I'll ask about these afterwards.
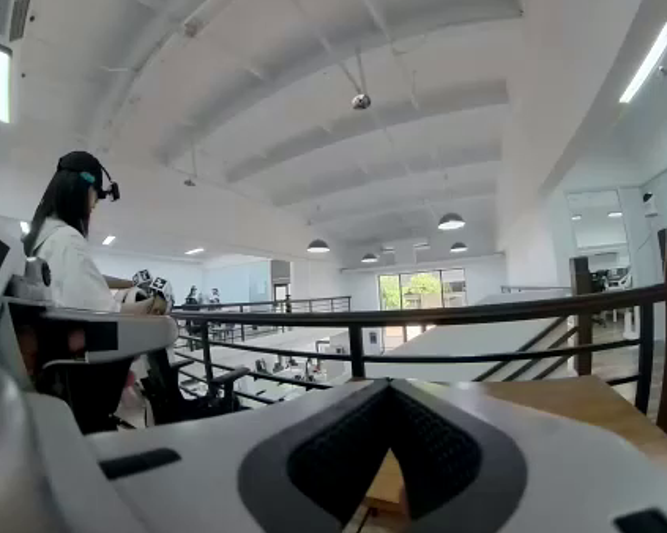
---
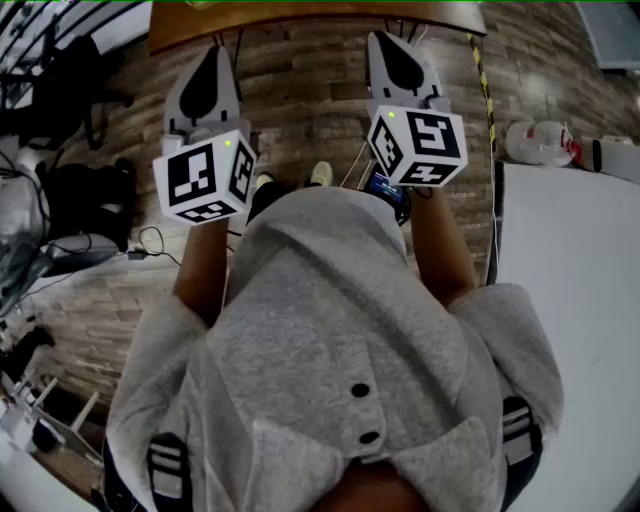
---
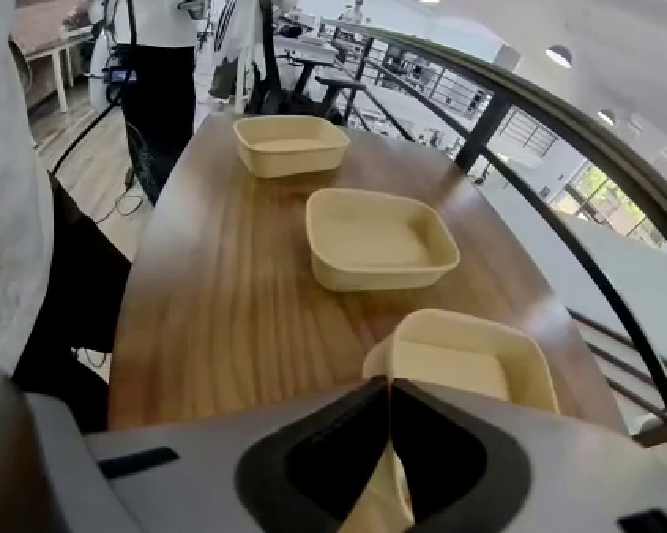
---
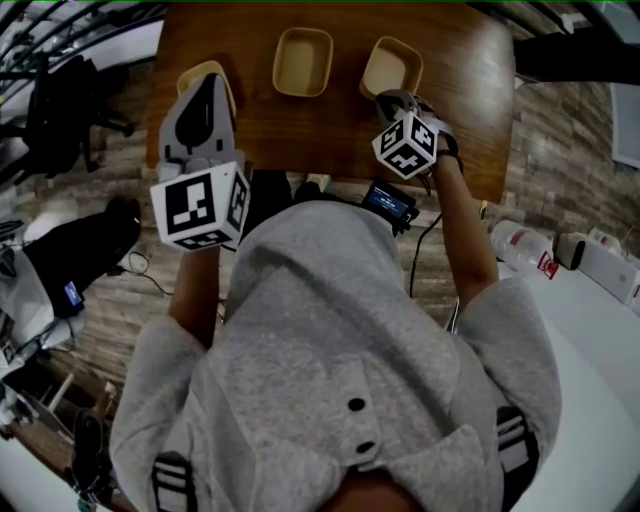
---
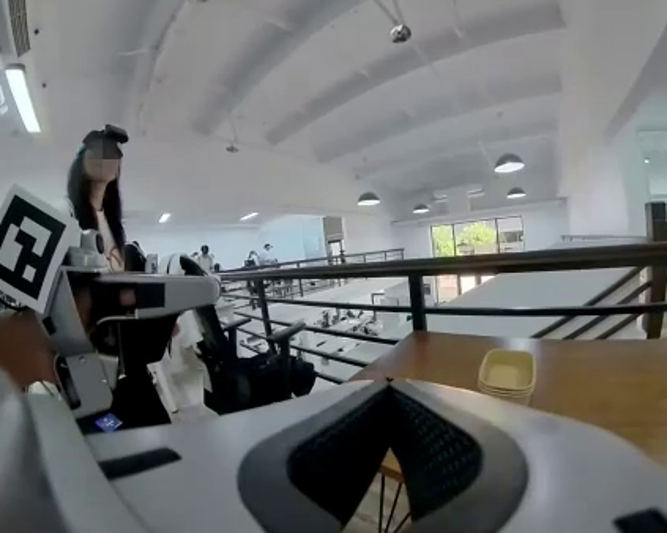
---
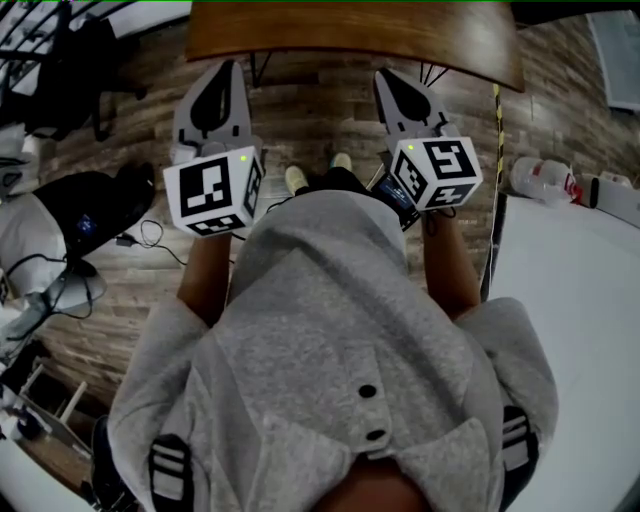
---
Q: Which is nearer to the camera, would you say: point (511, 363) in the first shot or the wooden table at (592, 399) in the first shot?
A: the wooden table at (592, 399) in the first shot
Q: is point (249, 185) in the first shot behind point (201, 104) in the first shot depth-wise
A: yep
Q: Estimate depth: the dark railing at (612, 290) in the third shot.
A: approx. 0.9 ft
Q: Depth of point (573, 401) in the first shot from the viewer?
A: approx. 1.3 ft
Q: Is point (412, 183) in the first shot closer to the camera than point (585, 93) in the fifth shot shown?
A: nope
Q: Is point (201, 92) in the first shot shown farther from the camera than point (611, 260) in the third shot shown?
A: yep
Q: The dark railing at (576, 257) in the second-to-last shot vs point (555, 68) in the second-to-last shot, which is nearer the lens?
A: the dark railing at (576, 257) in the second-to-last shot
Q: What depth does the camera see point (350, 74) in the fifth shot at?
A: approx. 9.9 ft
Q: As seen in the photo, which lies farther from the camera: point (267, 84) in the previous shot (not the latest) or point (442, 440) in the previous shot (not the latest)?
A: point (267, 84) in the previous shot (not the latest)
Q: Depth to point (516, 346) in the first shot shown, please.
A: approx. 6.0 ft
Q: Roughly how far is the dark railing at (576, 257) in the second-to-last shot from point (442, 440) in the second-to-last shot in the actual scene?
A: approx. 2.9 ft
